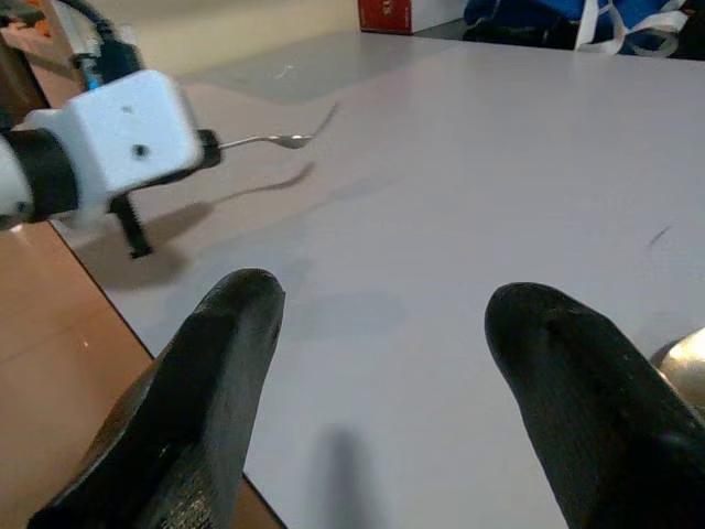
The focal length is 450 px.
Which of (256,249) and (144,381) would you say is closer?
(144,381)

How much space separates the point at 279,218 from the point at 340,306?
0.112 metres

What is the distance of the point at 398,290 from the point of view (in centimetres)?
25.4

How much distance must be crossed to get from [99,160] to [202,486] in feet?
0.580

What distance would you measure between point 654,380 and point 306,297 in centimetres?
20.9

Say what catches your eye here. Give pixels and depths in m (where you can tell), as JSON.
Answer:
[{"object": "spoon", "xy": [683, 358], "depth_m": 0.181}, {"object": "fork", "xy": [291, 141]}]

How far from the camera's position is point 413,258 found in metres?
0.276

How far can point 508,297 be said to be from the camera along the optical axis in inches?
3.67

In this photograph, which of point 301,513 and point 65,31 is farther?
point 65,31

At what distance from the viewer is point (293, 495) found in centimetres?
17.0

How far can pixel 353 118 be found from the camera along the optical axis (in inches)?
18.93

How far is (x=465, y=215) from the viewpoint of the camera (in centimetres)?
30.7

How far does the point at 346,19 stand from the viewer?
911mm

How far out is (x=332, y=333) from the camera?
0.234m

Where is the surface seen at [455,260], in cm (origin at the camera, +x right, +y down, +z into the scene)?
(6.3, -0.1, 26.9)

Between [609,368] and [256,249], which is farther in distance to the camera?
[256,249]

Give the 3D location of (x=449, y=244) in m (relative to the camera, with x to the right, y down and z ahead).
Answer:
(0.062, -0.011, 0.283)

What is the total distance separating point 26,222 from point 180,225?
5.51 inches
